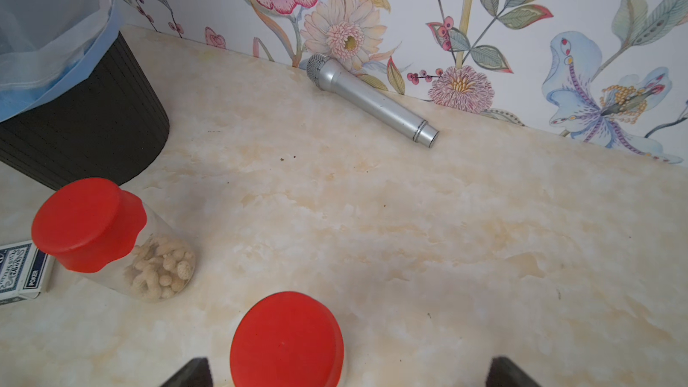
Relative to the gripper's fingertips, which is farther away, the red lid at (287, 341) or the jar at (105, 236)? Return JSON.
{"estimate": "jar"}
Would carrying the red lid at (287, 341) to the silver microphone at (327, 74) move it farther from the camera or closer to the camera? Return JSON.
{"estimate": "farther"}
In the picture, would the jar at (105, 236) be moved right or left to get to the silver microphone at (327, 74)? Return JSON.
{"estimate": "right"}
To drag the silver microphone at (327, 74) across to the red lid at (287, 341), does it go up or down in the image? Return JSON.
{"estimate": "down"}
